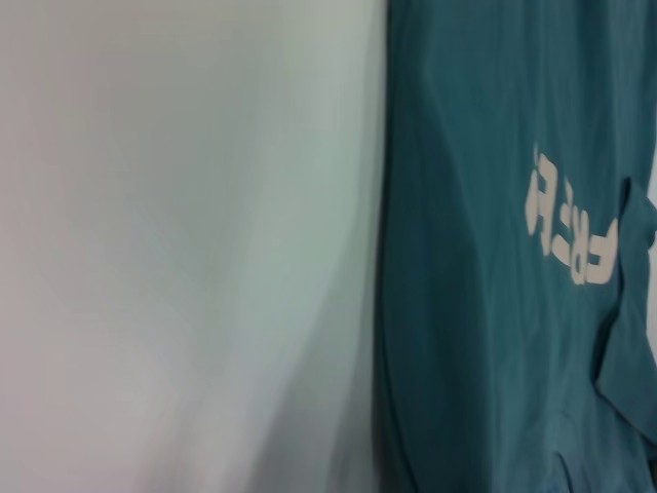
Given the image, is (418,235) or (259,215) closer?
(259,215)

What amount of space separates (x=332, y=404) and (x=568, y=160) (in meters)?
0.255

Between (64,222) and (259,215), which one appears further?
(259,215)

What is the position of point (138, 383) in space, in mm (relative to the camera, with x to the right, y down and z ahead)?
(-38, 28, 132)

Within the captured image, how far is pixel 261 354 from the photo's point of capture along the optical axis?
0.537 feet

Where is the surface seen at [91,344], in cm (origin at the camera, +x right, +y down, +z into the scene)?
(-4.5, 1.8, 12.3)

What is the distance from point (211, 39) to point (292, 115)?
33mm

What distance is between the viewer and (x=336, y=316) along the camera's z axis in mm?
192

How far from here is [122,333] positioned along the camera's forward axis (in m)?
0.129

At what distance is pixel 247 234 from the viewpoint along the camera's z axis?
0.524ft

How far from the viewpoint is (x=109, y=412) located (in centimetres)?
12.6

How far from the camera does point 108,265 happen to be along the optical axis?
126mm

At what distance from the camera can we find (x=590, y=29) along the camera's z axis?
0.402 metres

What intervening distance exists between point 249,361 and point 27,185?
71 millimetres

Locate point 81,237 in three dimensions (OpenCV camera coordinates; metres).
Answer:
(-0.046, -0.003, 0.121)

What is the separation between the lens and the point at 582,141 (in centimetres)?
40.0

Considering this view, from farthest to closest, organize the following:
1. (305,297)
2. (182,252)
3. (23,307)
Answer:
1. (305,297)
2. (182,252)
3. (23,307)

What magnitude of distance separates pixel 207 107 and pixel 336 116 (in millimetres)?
54

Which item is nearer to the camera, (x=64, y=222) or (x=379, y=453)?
(x=64, y=222)

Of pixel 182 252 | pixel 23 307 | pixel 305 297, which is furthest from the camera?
pixel 305 297

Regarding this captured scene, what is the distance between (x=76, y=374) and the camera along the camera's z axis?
4.74 inches

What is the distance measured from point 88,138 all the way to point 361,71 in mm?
106
